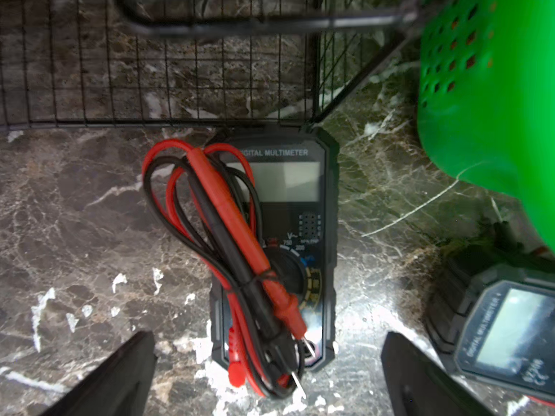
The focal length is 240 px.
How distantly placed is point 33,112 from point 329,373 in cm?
23.3

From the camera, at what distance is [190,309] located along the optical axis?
150 mm

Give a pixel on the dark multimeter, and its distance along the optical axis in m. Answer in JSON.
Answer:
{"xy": [318, 255], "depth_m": 0.121}

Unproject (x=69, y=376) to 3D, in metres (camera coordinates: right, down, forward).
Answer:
(-0.137, 0.103, 0.152)

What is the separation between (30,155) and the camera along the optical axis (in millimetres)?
136

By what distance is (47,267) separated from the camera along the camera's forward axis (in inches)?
5.66

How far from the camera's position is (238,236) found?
0.099 meters

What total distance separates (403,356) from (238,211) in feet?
0.253

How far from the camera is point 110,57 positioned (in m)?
0.132

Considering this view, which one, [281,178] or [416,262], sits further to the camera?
[416,262]

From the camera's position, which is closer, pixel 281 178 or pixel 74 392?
pixel 74 392

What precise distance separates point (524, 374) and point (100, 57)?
26.9 centimetres

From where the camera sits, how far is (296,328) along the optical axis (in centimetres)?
10.6

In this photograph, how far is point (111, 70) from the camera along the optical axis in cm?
13.3

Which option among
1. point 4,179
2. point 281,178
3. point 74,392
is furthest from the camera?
point 4,179

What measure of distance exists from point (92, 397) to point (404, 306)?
6.26 inches

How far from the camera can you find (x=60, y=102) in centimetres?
13.4

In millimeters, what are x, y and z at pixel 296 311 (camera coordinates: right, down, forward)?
(8, 43, 107)

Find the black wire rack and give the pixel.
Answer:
[116,67]
